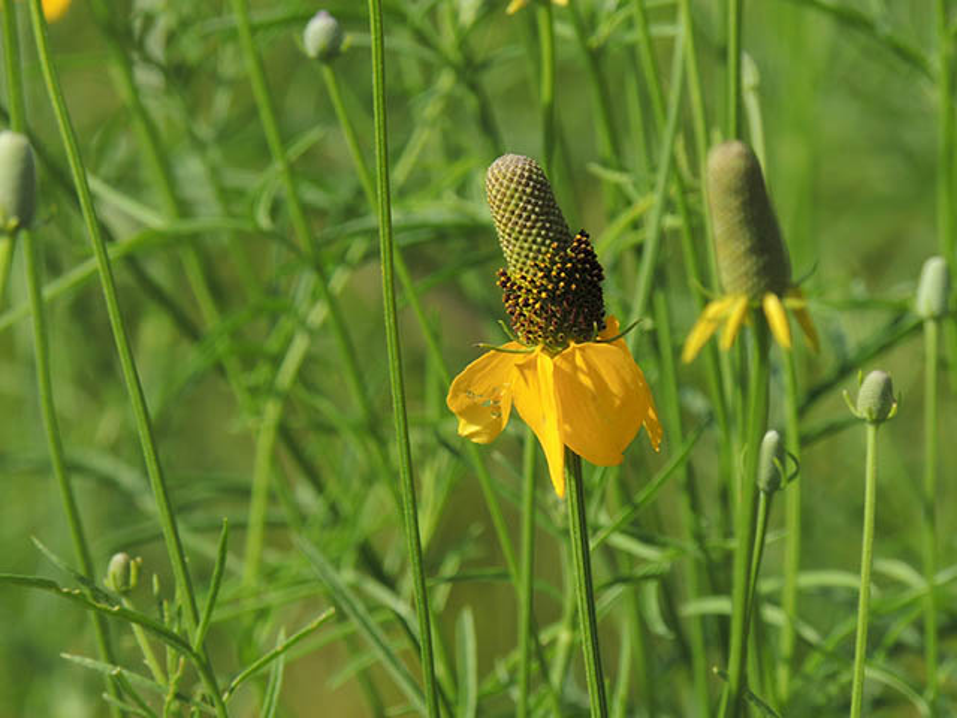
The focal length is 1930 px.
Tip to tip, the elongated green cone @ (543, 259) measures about 3cm.
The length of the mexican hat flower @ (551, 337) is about 5cm.
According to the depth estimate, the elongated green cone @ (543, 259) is 28cm from the camera.
